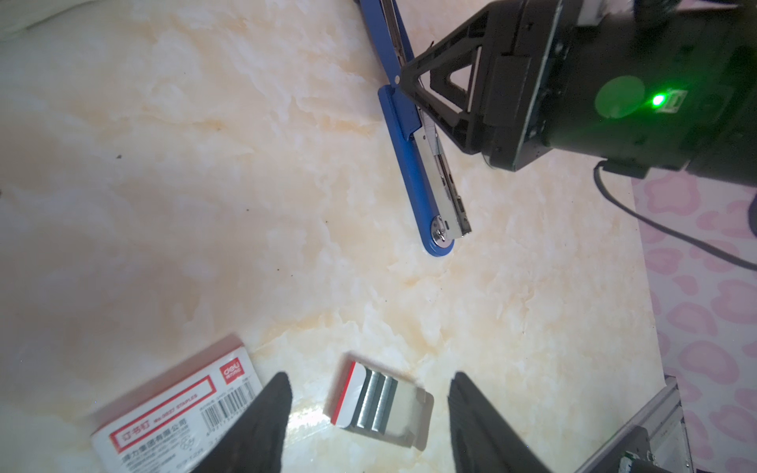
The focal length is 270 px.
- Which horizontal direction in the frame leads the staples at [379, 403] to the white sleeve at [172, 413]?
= left
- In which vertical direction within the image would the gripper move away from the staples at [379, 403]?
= up
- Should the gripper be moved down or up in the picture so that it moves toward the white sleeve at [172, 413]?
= down
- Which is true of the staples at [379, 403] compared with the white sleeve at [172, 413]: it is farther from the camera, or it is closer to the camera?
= farther
